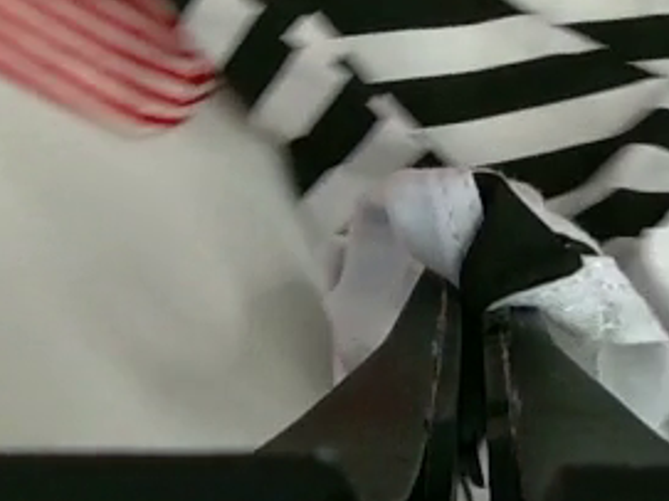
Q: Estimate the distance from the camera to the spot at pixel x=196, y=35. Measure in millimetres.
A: around 348mm
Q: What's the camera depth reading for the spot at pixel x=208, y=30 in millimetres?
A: around 346mm
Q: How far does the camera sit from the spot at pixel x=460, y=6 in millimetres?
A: around 376mm
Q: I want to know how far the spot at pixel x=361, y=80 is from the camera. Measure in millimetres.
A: around 350mm
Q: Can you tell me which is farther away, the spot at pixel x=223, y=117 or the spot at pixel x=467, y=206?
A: the spot at pixel x=223, y=117
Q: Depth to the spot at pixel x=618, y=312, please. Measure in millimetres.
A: around 128mm
